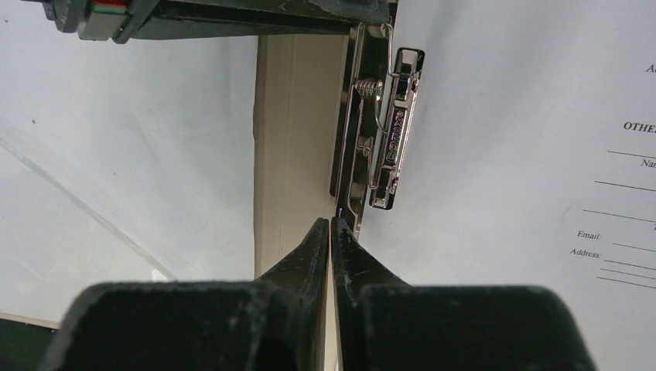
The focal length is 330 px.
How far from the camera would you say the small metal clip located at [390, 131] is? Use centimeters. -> approximately 14.4 centimeters
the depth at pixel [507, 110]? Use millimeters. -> approximately 133 millimeters
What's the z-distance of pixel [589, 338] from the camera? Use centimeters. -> approximately 16.0 centimeters
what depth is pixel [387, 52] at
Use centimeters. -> approximately 13.4 centimeters
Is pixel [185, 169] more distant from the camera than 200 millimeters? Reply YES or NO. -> NO
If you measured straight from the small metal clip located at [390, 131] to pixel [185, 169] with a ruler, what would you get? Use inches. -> approximately 4.0 inches
